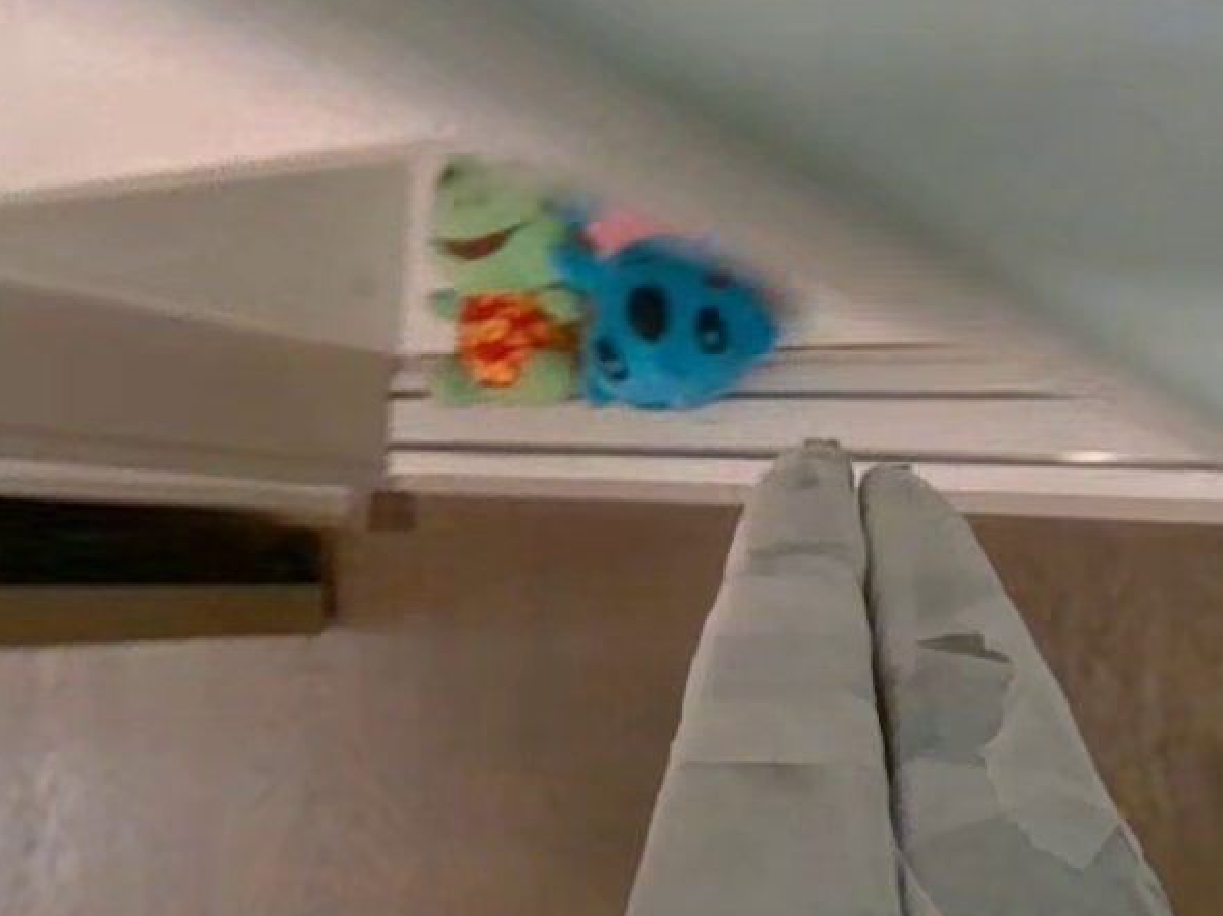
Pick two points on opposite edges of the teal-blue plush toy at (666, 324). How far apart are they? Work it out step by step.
Physical size ≈ 11.7 cm
Edges: (590, 330), (774, 316)
Apparent size = √((774 - 590)² + (330 - 316)²) = 185 px
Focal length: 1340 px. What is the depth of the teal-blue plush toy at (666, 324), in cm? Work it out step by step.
Depth = focal length × physical size / apparent size = 1340 × 11.7 / 185 = 84.7 cm
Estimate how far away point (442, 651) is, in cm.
113.2
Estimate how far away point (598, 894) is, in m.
1.054
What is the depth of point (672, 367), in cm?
84.4
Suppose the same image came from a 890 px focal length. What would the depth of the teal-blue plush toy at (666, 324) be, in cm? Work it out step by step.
Depth = focal length × physical size / apparent size = 890 × 11.7 / 185 = 56.3 cm
